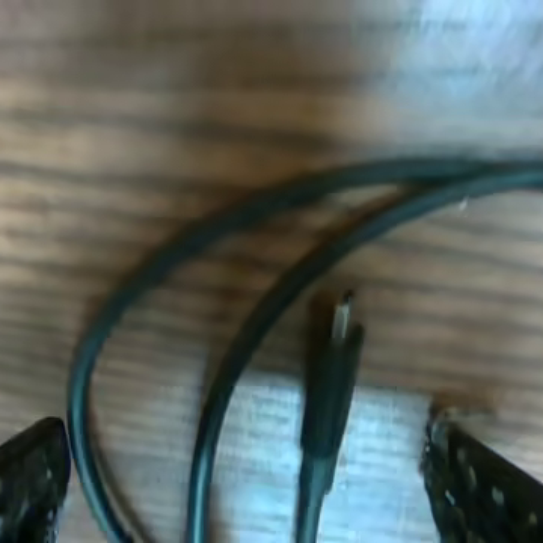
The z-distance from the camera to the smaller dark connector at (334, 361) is 9 cm.
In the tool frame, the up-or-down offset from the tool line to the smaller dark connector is 2 cm up.
